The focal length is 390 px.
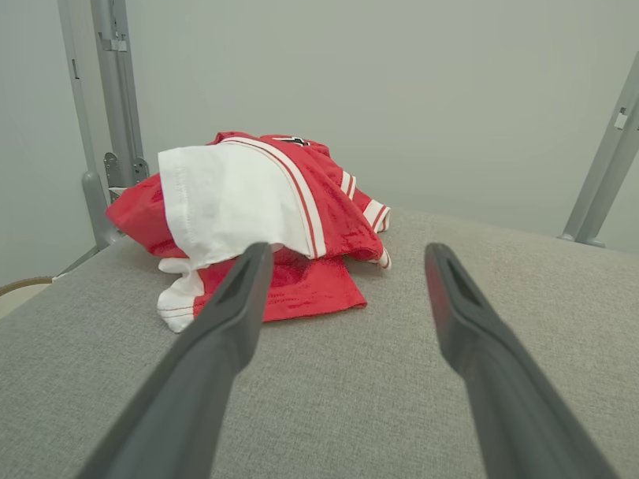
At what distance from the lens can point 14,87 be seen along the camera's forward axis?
0.59 meters

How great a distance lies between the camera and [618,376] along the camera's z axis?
0.852ft

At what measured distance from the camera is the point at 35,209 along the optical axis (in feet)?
2.18

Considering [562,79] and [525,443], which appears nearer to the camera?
[525,443]

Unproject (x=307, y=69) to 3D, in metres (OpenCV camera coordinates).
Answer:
(-0.021, -0.304, 0.691)

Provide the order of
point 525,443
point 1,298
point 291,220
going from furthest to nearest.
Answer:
point 1,298 > point 291,220 > point 525,443

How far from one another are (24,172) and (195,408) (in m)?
0.74

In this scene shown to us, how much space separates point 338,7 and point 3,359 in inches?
25.33

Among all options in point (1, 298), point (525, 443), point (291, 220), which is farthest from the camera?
point (1, 298)

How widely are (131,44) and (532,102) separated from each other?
0.74 meters

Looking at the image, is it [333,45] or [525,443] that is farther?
[333,45]

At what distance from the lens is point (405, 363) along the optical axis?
0.855 feet

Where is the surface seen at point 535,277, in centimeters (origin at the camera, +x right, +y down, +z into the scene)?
(20.6, 3.7, 36.1)

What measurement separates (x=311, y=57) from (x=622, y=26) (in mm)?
500

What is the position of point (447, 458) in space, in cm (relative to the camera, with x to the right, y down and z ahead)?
(7.1, 12.1, 20.9)

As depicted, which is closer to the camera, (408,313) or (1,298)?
(408,313)

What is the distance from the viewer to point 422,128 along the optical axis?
28.00 inches

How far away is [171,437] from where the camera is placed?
0.06 metres

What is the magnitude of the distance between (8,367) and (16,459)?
6.8 centimetres

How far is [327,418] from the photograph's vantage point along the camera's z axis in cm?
22.7

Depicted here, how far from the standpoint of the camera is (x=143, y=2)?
2.237 ft

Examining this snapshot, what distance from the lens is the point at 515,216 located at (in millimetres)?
761

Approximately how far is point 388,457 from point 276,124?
65.8 cm
